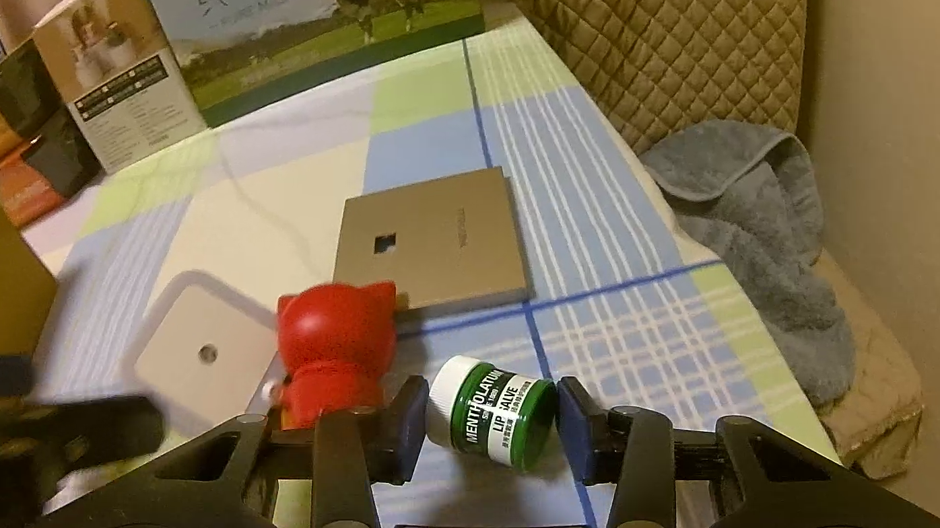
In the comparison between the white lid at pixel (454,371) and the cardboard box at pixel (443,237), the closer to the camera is the white lid.
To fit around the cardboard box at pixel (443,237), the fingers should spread 9 cm.
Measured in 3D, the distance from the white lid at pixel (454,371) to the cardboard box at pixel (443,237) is 11 cm.
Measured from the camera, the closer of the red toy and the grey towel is the red toy.
